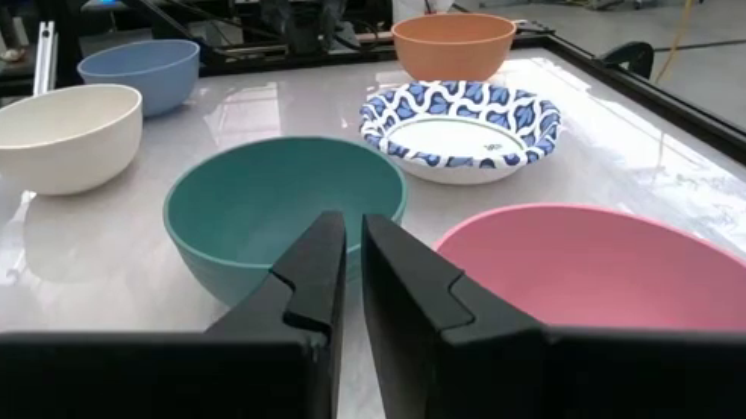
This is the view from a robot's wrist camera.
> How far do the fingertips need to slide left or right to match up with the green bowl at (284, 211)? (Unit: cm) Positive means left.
+2.5
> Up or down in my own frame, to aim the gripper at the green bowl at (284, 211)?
down
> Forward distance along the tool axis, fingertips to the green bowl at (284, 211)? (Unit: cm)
24.9
